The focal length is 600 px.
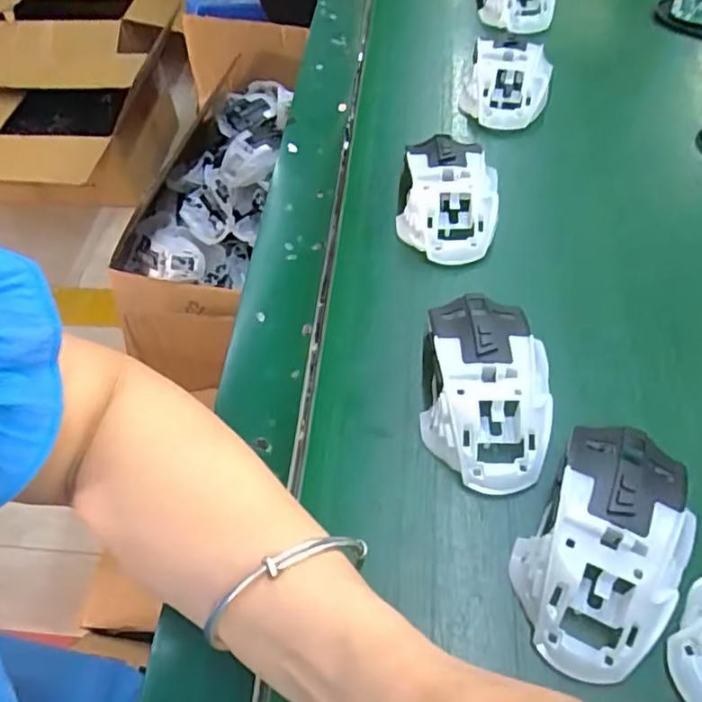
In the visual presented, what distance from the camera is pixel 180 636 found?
283mm

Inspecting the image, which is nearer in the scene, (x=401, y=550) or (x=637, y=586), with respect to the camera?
(x=637, y=586)

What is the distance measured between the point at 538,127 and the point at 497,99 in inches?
1.61

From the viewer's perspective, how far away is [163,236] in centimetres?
84.4

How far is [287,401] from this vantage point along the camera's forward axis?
0.340m

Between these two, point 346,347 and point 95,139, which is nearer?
point 346,347

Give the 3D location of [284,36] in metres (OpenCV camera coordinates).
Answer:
(-0.098, -0.468, 0.898)

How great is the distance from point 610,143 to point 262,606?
46.3 cm

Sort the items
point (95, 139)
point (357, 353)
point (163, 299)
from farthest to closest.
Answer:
point (95, 139) > point (163, 299) > point (357, 353)

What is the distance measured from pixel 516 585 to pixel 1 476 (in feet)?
0.726

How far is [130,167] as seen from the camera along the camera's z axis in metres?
1.441

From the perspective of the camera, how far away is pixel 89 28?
156.3 centimetres

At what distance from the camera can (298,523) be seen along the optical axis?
9.50 inches

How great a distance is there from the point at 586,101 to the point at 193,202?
0.578 metres

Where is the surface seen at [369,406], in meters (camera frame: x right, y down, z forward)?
(0.010, 0.031, 0.343)

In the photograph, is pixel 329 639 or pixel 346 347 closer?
pixel 329 639

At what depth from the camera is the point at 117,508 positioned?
0.262m

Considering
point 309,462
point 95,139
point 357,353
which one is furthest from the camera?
point 95,139

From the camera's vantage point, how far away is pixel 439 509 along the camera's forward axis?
0.996 feet

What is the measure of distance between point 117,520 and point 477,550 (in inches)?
6.57

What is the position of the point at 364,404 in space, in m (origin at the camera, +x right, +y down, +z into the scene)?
(0.008, 0.030, 0.344)

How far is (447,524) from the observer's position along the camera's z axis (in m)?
0.299

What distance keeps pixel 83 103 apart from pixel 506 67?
1262 millimetres
